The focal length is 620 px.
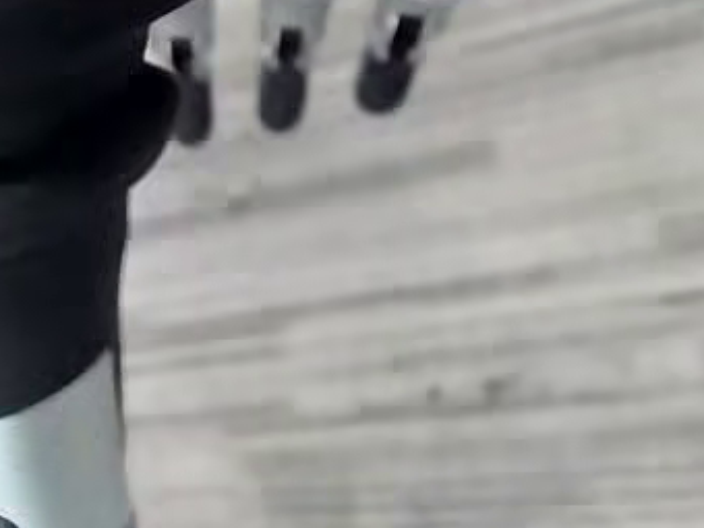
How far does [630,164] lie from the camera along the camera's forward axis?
563mm

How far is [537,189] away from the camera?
0.572m

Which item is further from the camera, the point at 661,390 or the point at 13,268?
the point at 661,390

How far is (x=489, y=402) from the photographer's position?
1.824 feet

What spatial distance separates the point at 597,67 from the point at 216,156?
36.1 cm

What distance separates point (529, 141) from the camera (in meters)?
0.577

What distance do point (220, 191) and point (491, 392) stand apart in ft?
1.013

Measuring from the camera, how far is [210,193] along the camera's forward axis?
62.1 centimetres

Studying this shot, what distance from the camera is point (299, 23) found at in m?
0.169

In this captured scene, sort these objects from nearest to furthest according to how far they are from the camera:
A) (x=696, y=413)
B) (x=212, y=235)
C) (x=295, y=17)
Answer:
(x=295, y=17) → (x=696, y=413) → (x=212, y=235)

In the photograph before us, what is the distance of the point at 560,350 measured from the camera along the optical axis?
1.815 feet

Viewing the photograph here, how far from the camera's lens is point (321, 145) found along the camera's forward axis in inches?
23.95

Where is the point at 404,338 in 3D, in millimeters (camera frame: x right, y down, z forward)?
(44, 64, 573)

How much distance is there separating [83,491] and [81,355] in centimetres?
1.9

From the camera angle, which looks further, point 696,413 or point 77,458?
point 696,413

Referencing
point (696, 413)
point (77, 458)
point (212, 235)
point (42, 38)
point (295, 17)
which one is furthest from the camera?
point (212, 235)

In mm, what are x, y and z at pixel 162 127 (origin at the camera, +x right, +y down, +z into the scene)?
(-21, -16, 68)

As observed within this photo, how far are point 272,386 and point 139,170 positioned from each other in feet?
1.755

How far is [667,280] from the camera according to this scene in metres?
0.548

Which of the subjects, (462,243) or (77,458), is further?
(462,243)

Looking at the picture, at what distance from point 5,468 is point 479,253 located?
52.4 centimetres

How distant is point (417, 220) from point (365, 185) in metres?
0.058

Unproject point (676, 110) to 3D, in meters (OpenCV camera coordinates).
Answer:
(0.266, -0.130, 0.562)
